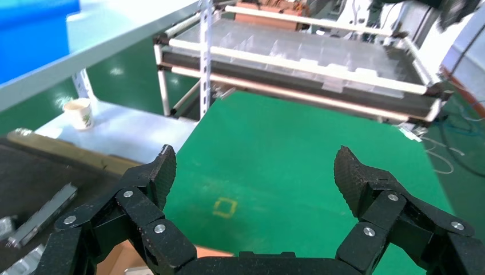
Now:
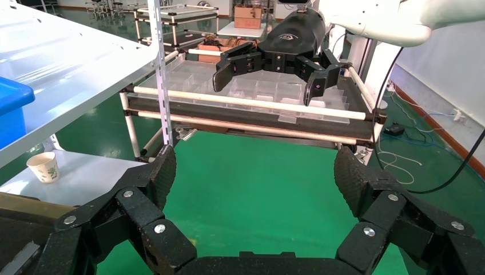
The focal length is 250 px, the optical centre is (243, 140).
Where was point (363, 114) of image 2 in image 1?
[423, 88]
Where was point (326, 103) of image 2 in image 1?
[376, 73]
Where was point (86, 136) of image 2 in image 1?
[115, 93]
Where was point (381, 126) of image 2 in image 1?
[442, 103]
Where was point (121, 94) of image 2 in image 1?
[156, 46]
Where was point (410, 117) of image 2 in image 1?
[456, 103]
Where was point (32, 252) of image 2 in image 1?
[69, 195]
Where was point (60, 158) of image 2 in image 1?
[94, 107]
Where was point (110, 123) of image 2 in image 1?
[139, 82]
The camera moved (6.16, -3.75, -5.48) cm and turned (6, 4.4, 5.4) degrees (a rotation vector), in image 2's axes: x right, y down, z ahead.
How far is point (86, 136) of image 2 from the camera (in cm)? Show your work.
Match in image 1: (115, 93)
Lens distortion: small
Without the rotation = (115, 93) rotated by (-6, -4.4, -5.4) degrees = (89, 132)
Disparity in y = 132 - 136 = -4 px, too small to triangulate
Estimated depth: about 209.5 cm
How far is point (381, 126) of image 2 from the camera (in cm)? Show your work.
Match in image 1: (442, 103)
Lens distortion: small
Without the rotation = (442, 103) rotated by (-6, -4.4, -5.4) degrees = (407, 114)
Disparity in x = 407 - 381 = 26 px
Pixels from centre = 407 - 243 = 164 px
Depth = (focal length * move right - pixels from centre * move ahead) / disparity = (250 * 6.16 - 164 * (-5.48)) / 26 = (1540 - (-898.72)) / 26 = 2438.72 / 26 = 93.8 cm
